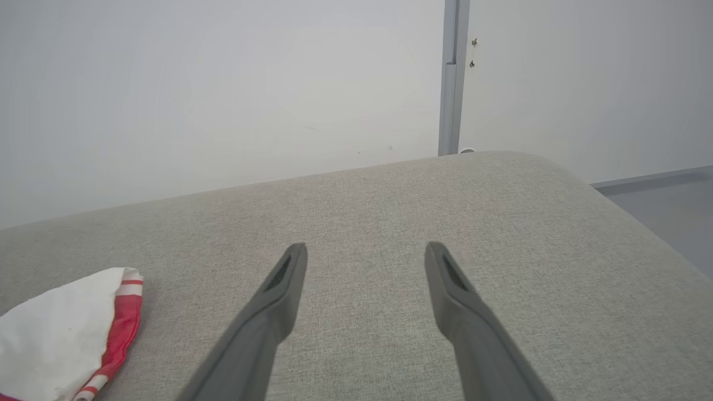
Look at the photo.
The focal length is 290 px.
- depth of the pale wall at column 218, row 78: 50 cm
- the pale wall at column 218, row 78 to the grey vertical post at column 454, row 72 dist: 46 cm
- depth reading for the grey vertical post at column 454, row 72: 61 cm
